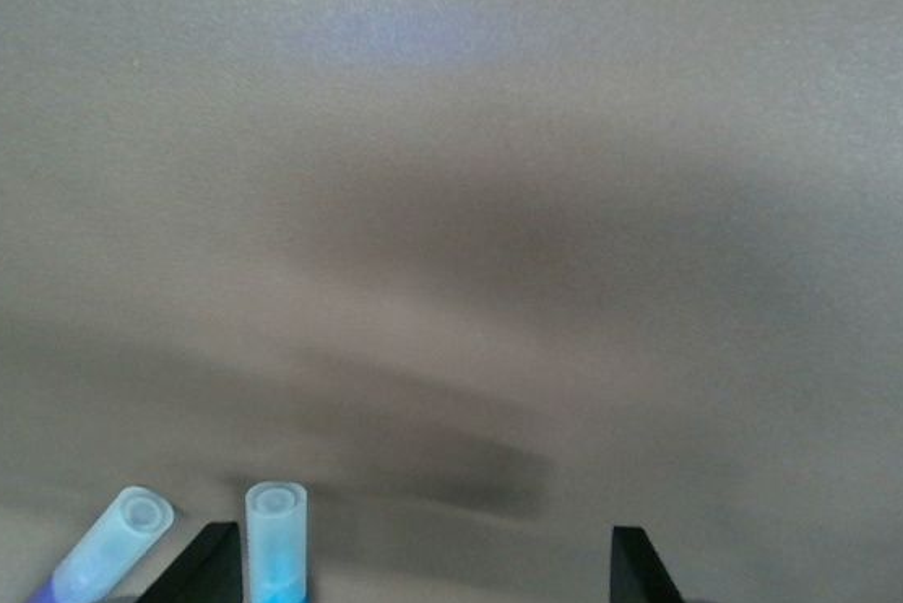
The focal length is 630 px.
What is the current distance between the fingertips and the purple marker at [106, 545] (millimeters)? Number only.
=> 87
